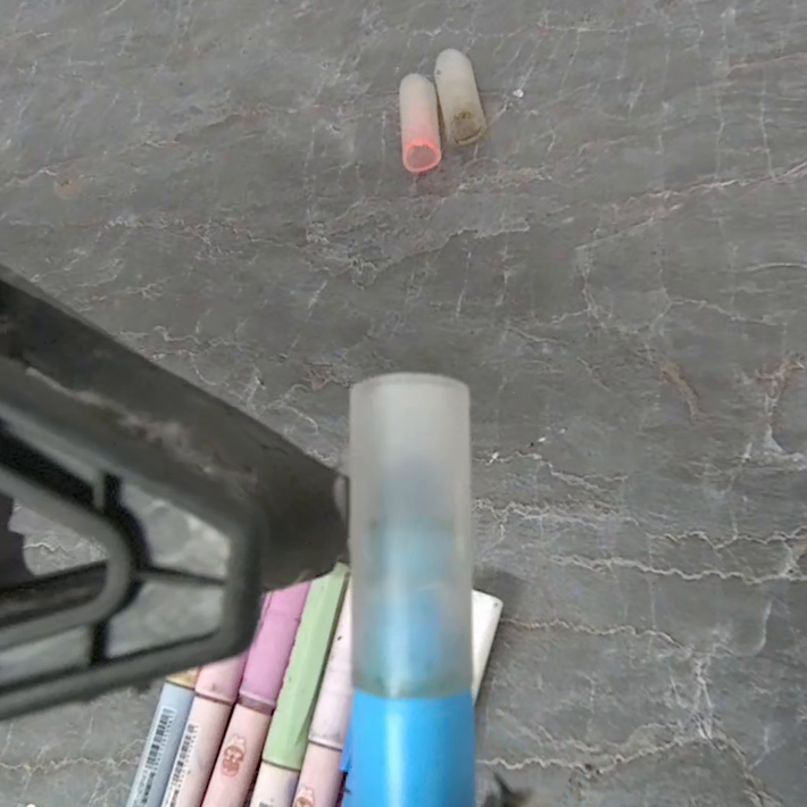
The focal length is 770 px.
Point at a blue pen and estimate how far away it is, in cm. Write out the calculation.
Pixel: (415, 804)
Edges: (356, 763), (474, 763)
Size in pixels = 474 - 356 = 118 px
True size ≈ 1.4 cm
Distance from the camera = focal length * true size / size in pixels = 770 * 1.4 / 118 = 9.1 cm
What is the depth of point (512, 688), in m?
0.217
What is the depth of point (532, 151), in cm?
29.4
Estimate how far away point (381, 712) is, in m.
0.088
